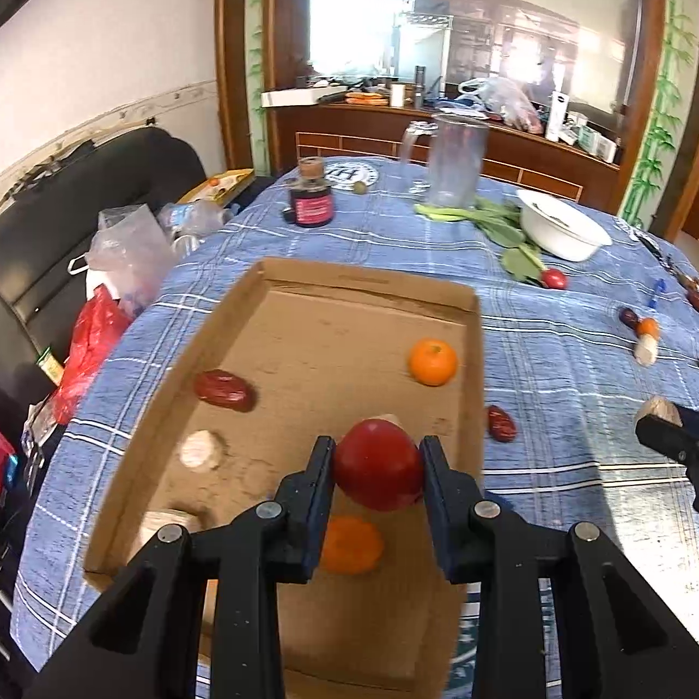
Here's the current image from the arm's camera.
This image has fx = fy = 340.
For the red date at pixel column 223, row 390 versus the red round fruit at pixel column 378, row 463, closer to the camera is the red round fruit.
From where the picture was taken, the orange mandarin at pixel column 433, row 363 is about 23.5 cm away.
The orange mandarin at pixel column 433, row 363 measures 3.7 cm across.
For the cardboard tray at pixel column 364, row 296 versus the tan chunk at pixel column 659, row 412, closer to the camera is the tan chunk.
The tan chunk at pixel column 659, row 412 and the blue checked tablecloth at pixel column 571, row 383 sit about 11.9 cm from each other.
